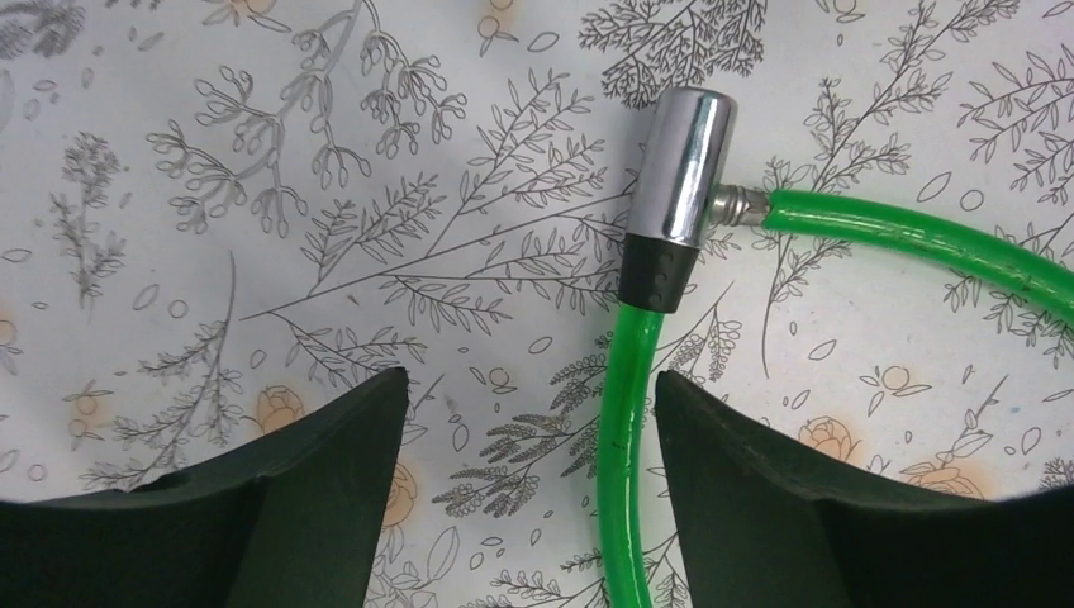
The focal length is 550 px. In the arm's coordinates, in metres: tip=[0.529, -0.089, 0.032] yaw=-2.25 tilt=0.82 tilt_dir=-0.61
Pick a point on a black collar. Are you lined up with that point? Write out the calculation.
Black collar: at (657, 272)
Where the gripper would land if it went straight down: (536, 368)
Offset right in the image: about 0.034 m
Offset up in the image: about 0.029 m
Image right, in the arm's axes = (cos(yaw), sin(yaw)) = (cos(-2.25), sin(-2.25)) = (-0.628, -0.778)
Image up, in the arm's axes = (-sin(yaw), cos(yaw)) = (0.778, -0.628)
Move = offset right * image right + offset up * image up = 0.034 * (-0.628, -0.778) + 0.029 * (0.778, -0.628) = (0.001, -0.045) m
New position = tip + move = (0.529, -0.089) + (0.001, -0.045) = (0.530, -0.134) m
Length of the move = sqrt(0.001^2 + (-0.045)^2) = 0.045 m
Lined up (within 0.02 m)? 0.045 >= 0.02, so no
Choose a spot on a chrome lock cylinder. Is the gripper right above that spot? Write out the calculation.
Chrome lock cylinder: at (683, 157)
Where the gripper would land if it went straight down: (536, 368)
Offset right in the image: about 0.040 m
Offset up in the image: about 0.059 m
Image right, in the arm's axes = (cos(yaw), sin(yaw)) = (cos(-2.25), sin(-2.25)) = (-0.628, -0.778)
Image up, in the arm's axes = (-sin(yaw), cos(yaw)) = (0.778, -0.628)
Move = offset right * image right + offset up * image up = 0.040 * (-0.628, -0.778) + 0.059 * (0.778, -0.628) = (0.021, -0.068) m
New position = tip + move = (0.529, -0.089) + (0.021, -0.068) = (0.550, -0.157) m
Length of the move = sqrt(0.021^2 + (-0.068)^2) = 0.071 m
Lined up (within 0.02 m)? 0.071 >= 0.02, so no
